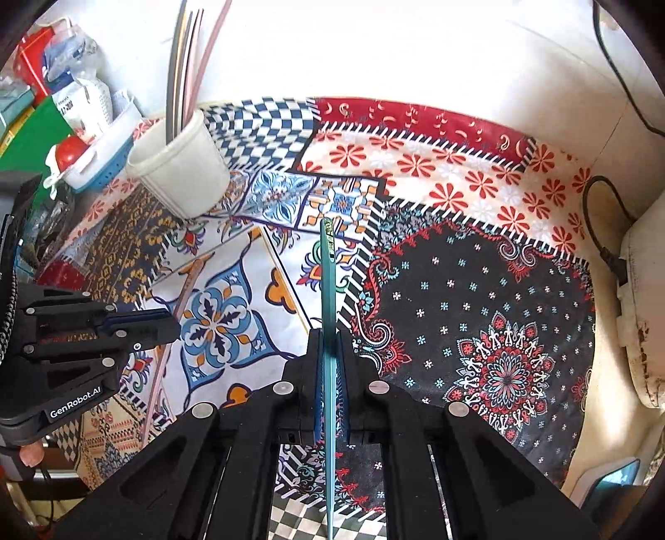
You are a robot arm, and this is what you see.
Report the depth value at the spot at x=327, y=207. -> 22.7 centimetres
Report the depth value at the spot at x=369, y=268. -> 20.1 centimetres
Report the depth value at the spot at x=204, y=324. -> 20.0 centimetres
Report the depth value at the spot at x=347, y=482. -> 13.8 centimetres
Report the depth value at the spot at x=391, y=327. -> 18.1 centimetres
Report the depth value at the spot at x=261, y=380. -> 17.7 centimetres
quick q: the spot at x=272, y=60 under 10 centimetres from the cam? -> No
